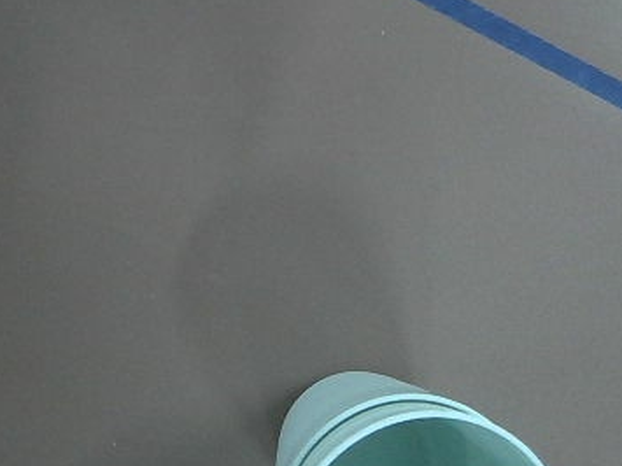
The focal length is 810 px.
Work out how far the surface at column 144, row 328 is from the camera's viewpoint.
30.5 centimeters

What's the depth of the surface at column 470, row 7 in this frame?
31.5 centimeters

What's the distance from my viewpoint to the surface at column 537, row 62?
31.9 centimeters

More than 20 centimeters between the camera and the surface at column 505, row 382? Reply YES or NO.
YES

